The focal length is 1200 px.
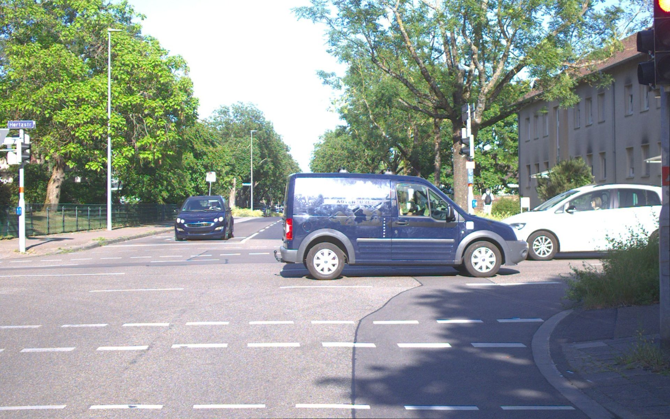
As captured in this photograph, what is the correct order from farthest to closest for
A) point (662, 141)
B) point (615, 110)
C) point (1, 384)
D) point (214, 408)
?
point (615, 110) > point (662, 141) > point (1, 384) > point (214, 408)

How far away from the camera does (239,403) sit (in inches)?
330

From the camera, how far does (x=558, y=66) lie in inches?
1370

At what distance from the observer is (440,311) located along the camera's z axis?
578 inches

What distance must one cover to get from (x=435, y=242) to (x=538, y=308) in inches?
213

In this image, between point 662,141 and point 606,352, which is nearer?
point 606,352

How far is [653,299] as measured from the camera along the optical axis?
13869 mm

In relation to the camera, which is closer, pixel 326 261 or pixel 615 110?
pixel 326 261

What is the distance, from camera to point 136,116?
187 ft

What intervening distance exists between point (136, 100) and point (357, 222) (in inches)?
1348

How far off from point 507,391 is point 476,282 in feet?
33.9

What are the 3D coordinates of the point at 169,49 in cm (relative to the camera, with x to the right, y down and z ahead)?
(-837, -793, 6131)

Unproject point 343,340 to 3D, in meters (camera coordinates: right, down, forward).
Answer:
(0.11, 1.32, 11.78)

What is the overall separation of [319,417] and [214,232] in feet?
99.8

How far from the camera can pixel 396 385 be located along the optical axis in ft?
30.4

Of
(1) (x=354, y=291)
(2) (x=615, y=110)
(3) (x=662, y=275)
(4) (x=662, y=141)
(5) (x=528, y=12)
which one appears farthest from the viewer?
(2) (x=615, y=110)

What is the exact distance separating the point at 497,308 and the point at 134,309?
15.1 feet

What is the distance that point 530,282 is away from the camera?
19350 mm

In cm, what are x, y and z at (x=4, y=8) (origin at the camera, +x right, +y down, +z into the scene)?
(-1452, -864, 5281)

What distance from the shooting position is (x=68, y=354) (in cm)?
1117

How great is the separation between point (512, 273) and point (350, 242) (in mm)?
2996

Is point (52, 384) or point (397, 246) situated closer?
point (52, 384)

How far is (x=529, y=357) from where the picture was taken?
11.0 m
